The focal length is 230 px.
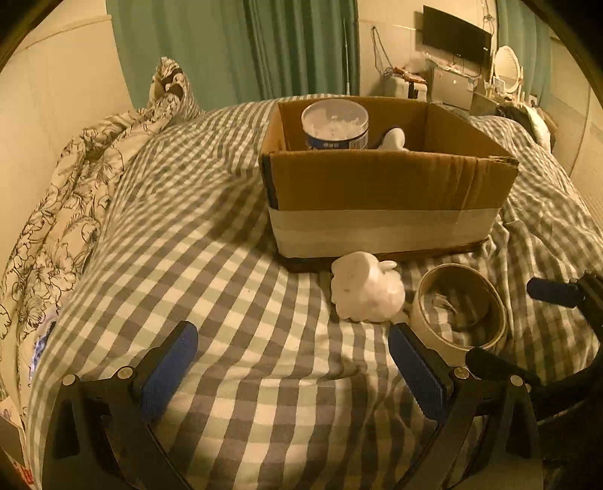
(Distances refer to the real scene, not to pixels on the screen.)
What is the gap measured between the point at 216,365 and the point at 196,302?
3.9cm

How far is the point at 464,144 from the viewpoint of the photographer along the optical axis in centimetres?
18.5

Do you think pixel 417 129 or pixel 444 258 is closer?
pixel 444 258

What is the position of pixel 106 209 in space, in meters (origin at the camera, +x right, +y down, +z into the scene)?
(-0.314, -0.081, 0.290)

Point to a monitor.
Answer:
[456, 36]

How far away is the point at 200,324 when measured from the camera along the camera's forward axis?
112 millimetres

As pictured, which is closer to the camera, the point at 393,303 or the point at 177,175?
the point at 393,303

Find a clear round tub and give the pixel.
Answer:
[335, 124]

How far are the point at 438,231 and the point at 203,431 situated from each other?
20.5 centimetres

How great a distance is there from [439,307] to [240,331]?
0.170 metres

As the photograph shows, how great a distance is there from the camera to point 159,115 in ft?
1.086

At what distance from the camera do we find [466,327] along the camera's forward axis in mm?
153

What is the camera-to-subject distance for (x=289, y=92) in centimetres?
180.5

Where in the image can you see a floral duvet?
[75, 196]

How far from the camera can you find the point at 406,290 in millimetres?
194

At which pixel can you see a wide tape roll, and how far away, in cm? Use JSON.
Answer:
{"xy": [457, 308], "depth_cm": 16.8}

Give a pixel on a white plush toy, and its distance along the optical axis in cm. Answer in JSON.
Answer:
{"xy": [365, 288], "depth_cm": 15.3}

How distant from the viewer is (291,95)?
182.7cm

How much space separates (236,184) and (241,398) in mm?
235

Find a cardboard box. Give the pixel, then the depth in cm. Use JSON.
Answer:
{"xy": [384, 188], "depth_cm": 13.7}

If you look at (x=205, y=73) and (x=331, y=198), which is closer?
(x=331, y=198)

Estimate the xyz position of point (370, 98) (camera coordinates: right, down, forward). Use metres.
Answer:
(0.100, -0.206, 0.236)

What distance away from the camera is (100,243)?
0.861 feet
